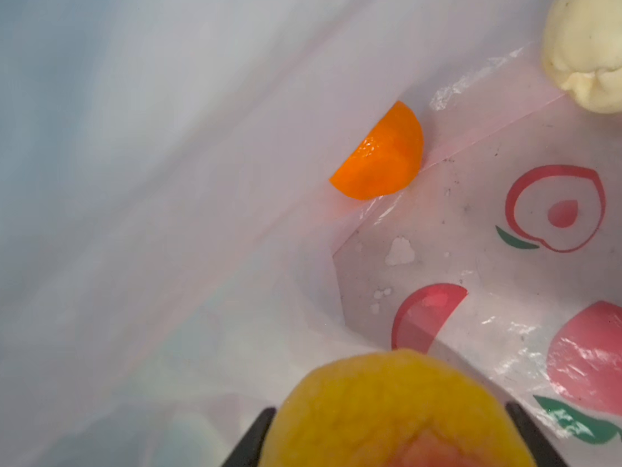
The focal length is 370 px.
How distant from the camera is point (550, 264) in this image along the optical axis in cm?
18.0

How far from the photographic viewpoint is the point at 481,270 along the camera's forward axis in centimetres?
20.3

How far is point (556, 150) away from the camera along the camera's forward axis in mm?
182

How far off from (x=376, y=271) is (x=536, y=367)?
0.11 m

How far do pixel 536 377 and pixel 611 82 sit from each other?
0.14 m

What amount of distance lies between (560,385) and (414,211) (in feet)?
0.39

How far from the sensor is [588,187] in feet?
0.56

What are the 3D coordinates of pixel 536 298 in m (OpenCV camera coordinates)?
(0.119, 0.033, 0.182)

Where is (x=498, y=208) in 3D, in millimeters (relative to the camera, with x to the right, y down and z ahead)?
(108, -13, 199)

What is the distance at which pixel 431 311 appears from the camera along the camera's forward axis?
0.716 ft

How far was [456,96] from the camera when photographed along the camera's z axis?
0.22 m

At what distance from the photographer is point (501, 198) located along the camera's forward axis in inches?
7.83

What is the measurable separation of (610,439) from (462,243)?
0.365ft

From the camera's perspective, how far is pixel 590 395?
163 millimetres

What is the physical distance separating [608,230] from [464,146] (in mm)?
90

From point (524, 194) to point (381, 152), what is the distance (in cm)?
8.3

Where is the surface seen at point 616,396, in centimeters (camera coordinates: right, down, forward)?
(14.3, 7.2, 15.6)

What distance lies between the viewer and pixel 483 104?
0.21m
